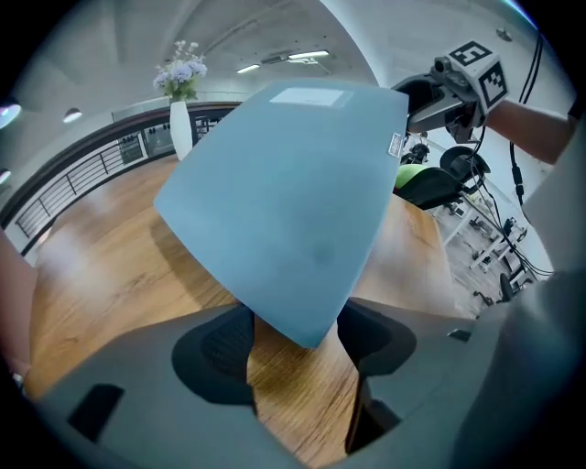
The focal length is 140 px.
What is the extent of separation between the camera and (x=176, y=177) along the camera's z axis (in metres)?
0.115

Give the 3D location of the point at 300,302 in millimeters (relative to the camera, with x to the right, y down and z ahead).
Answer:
(4, 39, 73)

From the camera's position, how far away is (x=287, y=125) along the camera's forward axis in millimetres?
110

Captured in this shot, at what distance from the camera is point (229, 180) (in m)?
0.102

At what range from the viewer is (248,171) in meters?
0.101

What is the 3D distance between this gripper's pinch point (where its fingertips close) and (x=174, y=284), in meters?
0.135

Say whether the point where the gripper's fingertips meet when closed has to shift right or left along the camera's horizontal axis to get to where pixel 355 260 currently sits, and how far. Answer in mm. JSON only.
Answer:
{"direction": "right", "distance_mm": 28}

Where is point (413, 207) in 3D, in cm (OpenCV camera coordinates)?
(36.8, -7.9, 34.4)

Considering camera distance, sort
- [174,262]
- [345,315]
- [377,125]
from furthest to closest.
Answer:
[174,262] → [377,125] → [345,315]

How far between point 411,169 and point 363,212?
718 mm

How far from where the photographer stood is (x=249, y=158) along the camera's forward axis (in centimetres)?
10.5

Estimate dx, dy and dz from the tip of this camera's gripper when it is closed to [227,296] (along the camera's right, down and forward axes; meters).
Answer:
(-0.076, 0.012, 0.017)

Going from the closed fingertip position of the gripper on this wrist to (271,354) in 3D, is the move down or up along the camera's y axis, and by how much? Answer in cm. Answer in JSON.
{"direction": "down", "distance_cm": 4.7}

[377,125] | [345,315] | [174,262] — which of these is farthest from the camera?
[174,262]

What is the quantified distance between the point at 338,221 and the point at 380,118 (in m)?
0.134

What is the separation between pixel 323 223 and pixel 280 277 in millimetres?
41

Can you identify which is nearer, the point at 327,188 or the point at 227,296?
the point at 327,188

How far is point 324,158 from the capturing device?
97 mm

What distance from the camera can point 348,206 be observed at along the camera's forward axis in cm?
8.4

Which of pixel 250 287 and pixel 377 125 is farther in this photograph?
pixel 377 125

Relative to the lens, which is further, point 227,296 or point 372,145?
point 227,296

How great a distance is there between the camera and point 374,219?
0.080 meters

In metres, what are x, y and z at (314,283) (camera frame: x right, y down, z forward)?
(0.012, 0.028, 0.075)

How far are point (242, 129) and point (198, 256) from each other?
0.128 m

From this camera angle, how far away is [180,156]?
377 mm

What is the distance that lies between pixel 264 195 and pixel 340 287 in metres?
0.077

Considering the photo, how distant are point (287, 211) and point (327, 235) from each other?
3.0 cm
